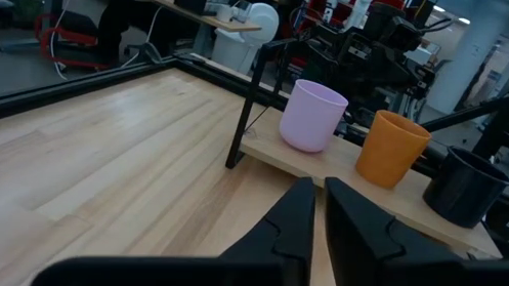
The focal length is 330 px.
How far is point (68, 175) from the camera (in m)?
0.342
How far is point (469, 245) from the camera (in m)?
0.457
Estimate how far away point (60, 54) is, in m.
2.306
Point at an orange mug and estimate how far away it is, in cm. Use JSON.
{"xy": [396, 140], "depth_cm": 48.2}
